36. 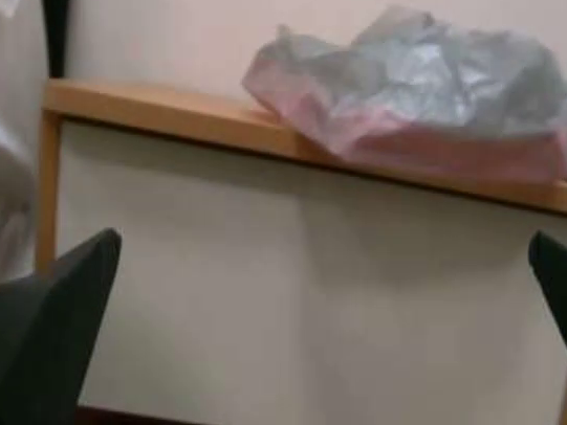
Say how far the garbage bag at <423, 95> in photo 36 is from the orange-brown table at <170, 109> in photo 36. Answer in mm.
approx. 145 mm
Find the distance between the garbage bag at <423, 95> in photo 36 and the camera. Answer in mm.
approx. 257 mm
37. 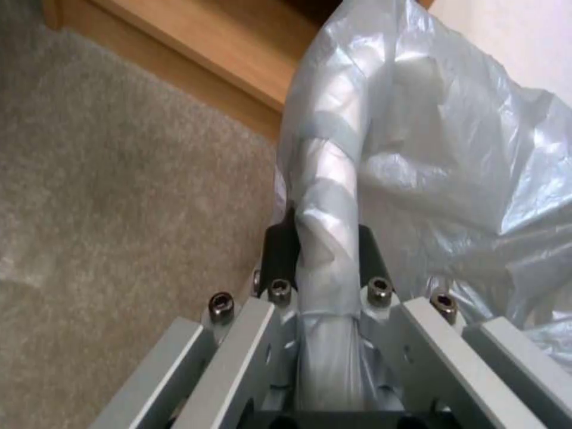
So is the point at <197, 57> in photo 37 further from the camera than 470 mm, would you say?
no
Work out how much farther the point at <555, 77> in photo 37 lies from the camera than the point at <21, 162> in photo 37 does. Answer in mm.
approx. 361 mm
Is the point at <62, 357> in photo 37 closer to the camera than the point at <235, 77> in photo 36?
yes
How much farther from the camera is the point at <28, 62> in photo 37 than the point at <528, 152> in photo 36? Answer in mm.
55 mm
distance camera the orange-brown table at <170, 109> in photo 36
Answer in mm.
approx. 304 mm
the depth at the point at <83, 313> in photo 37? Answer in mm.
approx. 280 mm
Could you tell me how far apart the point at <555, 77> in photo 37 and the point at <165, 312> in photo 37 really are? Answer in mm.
approx. 881 mm
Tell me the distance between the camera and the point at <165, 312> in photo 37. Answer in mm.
approx. 311 mm
